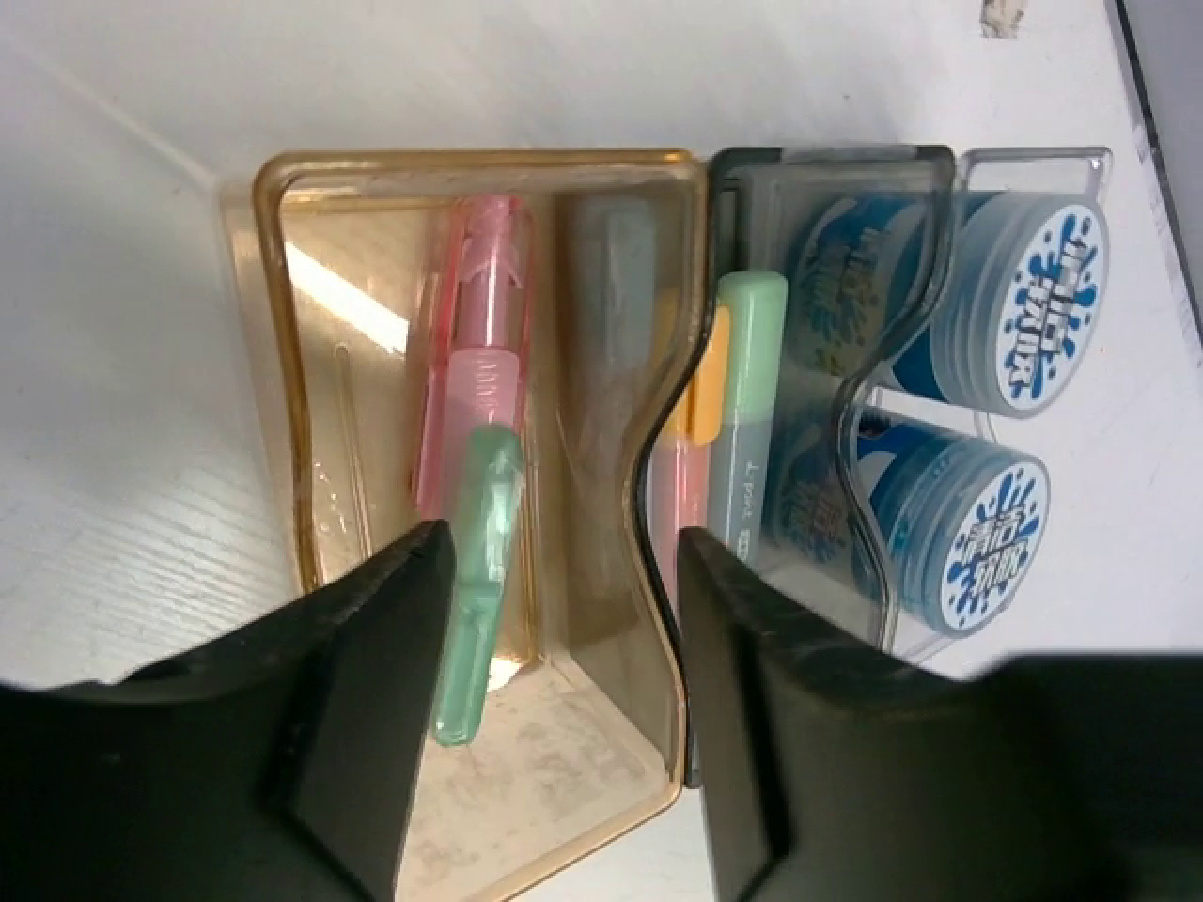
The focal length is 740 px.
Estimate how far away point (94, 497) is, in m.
0.156
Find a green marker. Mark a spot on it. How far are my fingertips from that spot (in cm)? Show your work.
Where the fingertips would meet: pixel (560, 541), depth ≈ 14.9 cm
Green marker: pixel (491, 489), depth ≈ 17.6 cm
Ahead = object depth − fingertip depth = 17.6 − 14.9 = 2.7 cm
Right of the fingertips ≈ -1.7 cm
Down from the fingertips ≈ -0.9 cm
Total distance = √(ahead² + right² + down²) = √(2.7² + (-1.7)² + (-0.9)²) = 3.3 cm
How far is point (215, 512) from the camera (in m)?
0.171
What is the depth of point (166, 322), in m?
0.153
